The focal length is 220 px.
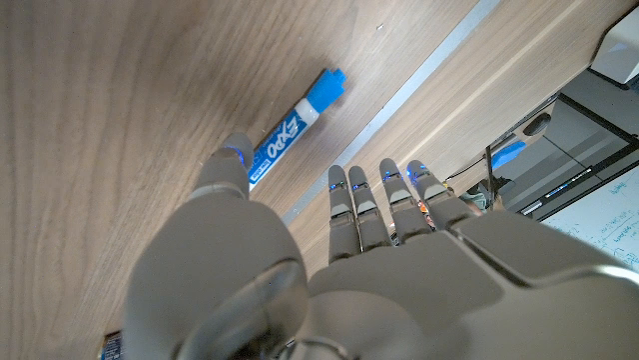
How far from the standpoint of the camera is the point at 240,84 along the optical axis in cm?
13.1

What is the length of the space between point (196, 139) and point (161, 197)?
0.196 feet

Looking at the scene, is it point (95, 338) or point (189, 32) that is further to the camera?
point (95, 338)

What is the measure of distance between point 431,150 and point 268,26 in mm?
242

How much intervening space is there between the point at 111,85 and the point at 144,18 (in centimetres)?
3.6

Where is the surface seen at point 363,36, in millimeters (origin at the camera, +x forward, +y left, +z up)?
(139, -27, 89)

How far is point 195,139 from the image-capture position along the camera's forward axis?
14.6 centimetres

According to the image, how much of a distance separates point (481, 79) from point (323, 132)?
0.17m

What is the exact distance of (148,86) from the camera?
0.11 metres

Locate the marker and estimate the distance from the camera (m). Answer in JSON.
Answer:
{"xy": [290, 127], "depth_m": 0.155}

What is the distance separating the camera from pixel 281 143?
0.525 feet

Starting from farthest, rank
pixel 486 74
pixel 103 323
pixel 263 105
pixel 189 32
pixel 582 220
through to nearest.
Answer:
pixel 582 220
pixel 103 323
pixel 486 74
pixel 263 105
pixel 189 32

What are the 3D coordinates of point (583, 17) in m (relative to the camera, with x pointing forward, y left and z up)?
(0.210, -0.249, 0.151)

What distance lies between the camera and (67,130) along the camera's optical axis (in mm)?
114

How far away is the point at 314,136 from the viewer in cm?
18.5

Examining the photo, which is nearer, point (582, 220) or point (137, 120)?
point (137, 120)

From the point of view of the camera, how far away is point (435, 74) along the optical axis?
18.8 centimetres

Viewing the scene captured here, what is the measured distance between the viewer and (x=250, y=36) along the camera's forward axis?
11.5cm
